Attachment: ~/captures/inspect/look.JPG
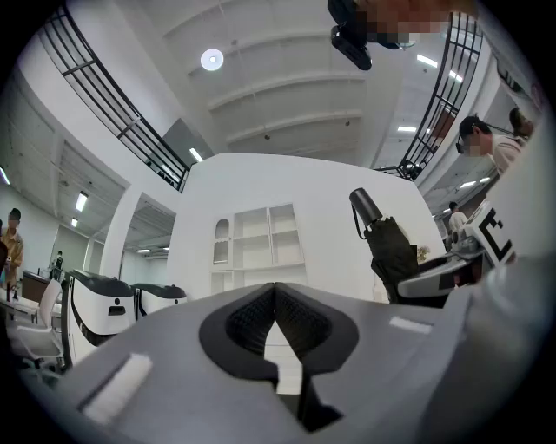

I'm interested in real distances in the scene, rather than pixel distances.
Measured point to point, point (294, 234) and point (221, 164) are two hundred fifteen centimetres apart.
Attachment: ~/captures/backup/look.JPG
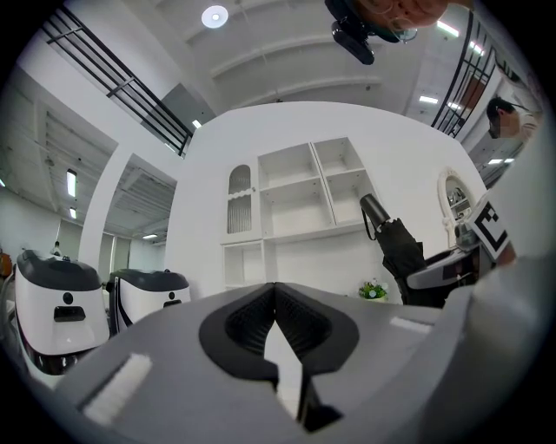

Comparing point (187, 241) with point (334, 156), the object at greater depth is point (187, 241).
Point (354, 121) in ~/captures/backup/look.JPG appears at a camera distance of one hundred nine centimetres.
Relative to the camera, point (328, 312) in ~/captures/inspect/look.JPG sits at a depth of six centimetres.
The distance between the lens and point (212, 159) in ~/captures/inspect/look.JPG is two hundred sixty-seven centimetres.
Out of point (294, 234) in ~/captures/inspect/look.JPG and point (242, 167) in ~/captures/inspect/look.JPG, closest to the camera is point (294, 234) in ~/captures/inspect/look.JPG.
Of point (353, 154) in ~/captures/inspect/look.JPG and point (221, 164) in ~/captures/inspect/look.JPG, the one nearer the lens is point (221, 164) in ~/captures/inspect/look.JPG.
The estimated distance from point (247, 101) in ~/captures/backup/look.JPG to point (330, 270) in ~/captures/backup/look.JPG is five hundred fifty-nine centimetres.
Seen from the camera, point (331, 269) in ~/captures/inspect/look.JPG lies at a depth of one hundred twenty-three centimetres.
